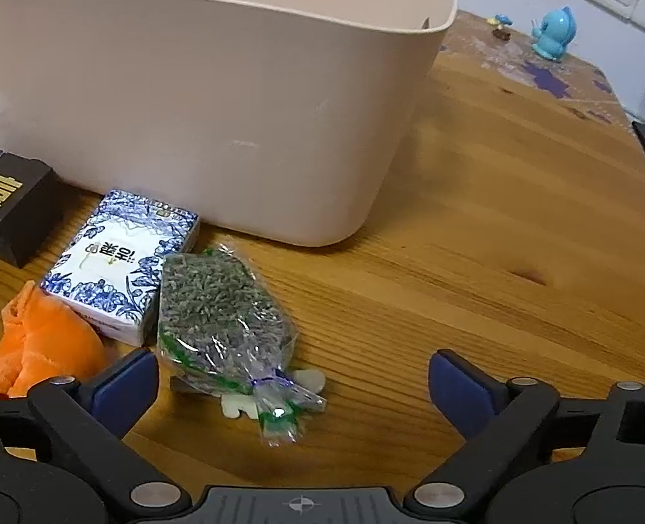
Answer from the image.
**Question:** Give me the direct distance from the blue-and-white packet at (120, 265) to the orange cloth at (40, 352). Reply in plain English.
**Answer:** The orange cloth at (40, 352) lies at a distance from the blue-and-white packet at (120, 265) of about 5.0 centimetres.

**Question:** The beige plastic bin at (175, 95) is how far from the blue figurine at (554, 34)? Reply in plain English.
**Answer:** Measured in 3D, the distance from the blue figurine at (554, 34) to the beige plastic bin at (175, 95) is 51.0 centimetres.

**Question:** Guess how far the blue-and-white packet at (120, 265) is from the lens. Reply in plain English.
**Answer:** The distance between the lens and the blue-and-white packet at (120, 265) is 17.9 centimetres.

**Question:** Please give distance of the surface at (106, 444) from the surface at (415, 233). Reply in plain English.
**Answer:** Measured point to point, the surface at (106, 444) and the surface at (415, 233) are 21.2 centimetres apart.

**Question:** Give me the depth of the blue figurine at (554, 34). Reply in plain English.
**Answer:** From the viewpoint of this photo, the blue figurine at (554, 34) is 48.5 centimetres away.

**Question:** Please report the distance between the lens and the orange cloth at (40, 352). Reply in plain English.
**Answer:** The image puts the orange cloth at (40, 352) at a depth of 14.3 centimetres.

